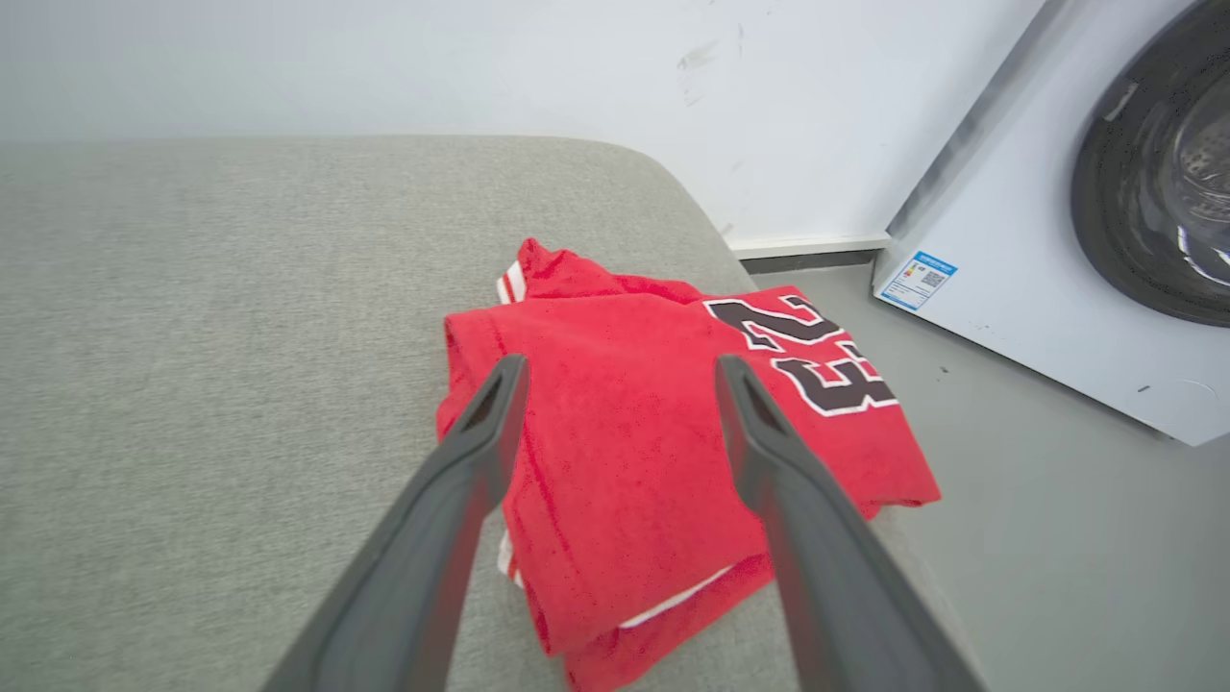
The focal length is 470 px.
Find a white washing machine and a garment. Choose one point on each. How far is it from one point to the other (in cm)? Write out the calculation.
White washing machine: at (1105, 239), depth: about 63.4 cm
Garment: at (615, 337), depth: about 21.9 cm
Offset across the image: about 70.7 cm
Depth offset = 63.4 - 21.9 = 41.5 cm
Straight-line distance = sqrt(offset across the image^2 + depth offset^2) = sqrt(70.7^2 + 41.5^2) = 82.0 cm
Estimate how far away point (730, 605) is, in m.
0.177
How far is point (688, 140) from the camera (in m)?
0.640
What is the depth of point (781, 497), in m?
0.073
